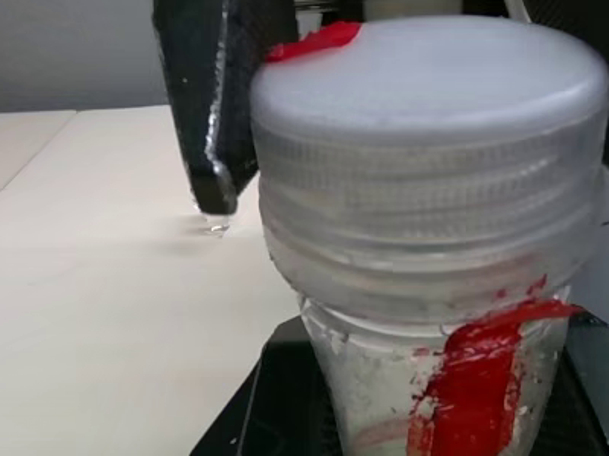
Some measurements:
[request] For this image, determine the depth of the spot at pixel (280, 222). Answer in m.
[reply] 0.059 metres
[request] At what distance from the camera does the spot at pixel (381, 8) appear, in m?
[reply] 0.114 metres
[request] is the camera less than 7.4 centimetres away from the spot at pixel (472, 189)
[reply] Yes
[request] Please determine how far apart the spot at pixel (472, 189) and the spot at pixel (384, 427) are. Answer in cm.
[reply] 2.9 centimetres
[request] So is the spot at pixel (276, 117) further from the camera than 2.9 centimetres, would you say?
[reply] Yes
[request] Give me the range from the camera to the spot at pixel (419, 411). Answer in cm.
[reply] 6.0 centimetres
